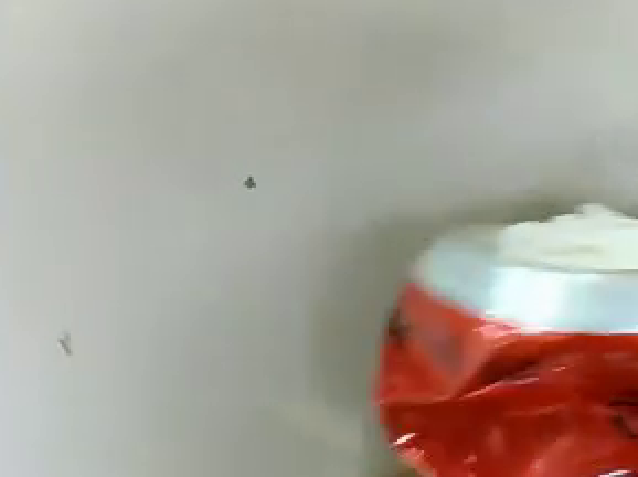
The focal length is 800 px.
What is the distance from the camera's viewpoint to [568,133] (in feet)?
0.439

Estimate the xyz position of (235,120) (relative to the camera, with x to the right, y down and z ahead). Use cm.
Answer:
(-1.6, -2.2, 14.6)

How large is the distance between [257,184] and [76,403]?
6.2cm

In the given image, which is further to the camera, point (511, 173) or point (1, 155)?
point (1, 155)

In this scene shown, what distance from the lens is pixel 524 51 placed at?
0.437 feet

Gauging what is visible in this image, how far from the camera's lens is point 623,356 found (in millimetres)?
99

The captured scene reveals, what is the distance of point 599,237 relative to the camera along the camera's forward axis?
108mm

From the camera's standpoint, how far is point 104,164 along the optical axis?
0.153 m

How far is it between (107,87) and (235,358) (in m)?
0.058

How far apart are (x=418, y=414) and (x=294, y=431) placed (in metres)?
0.049

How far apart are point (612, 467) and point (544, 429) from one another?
1.1 centimetres

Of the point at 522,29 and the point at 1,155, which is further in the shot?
the point at 1,155

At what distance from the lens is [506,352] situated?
103 mm

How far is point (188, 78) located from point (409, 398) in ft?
0.240

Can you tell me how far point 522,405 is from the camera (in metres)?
0.104

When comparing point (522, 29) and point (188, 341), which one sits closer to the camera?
point (522, 29)

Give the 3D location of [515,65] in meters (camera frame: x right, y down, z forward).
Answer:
(0.033, -0.030, 0.134)

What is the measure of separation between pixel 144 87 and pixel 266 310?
48 millimetres

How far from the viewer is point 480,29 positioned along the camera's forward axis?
5.28 inches

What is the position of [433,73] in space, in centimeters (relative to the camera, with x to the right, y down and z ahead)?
(2.0, -2.9, 13.7)

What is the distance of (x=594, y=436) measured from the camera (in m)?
0.101
